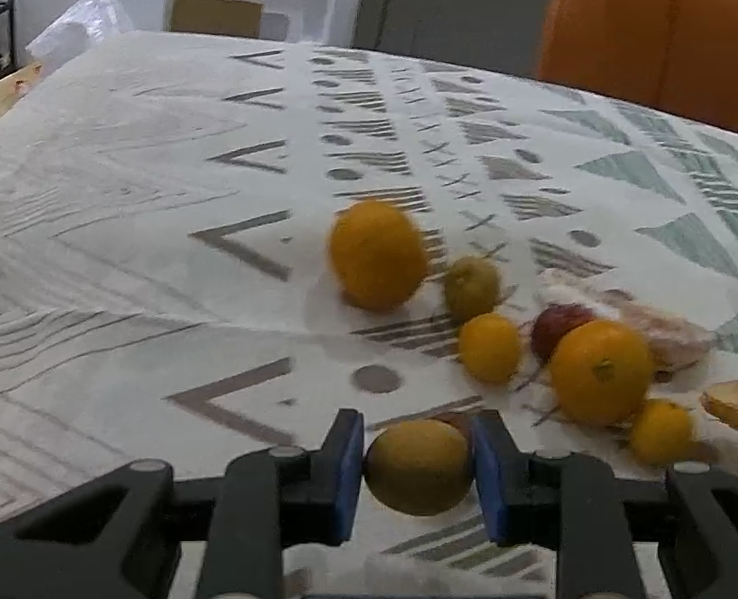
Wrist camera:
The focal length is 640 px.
Of the pair the patterned worktop @ <85, 235> and the brown kiwi @ <418, 466>, the one farther out is the patterned worktop.
A string stretched from the brown kiwi @ <418, 466> to the patterned worktop @ <85, 235> would measure 19.2 cm.
From the lens, the point at <731, 109> is about 78.6 cm away.
The camera sees the point at <338, 583> at a depth of 16.0 cm.
The point at <285, 72> is more remote from the camera than the point at <164, 279> by 19.3 cm.
As the crow flies, the point at <184, 345> to the point at <164, 279> is 3.6 cm.
Relative to the camera, the point at <436, 15> sits at a depth of 157.1 cm.
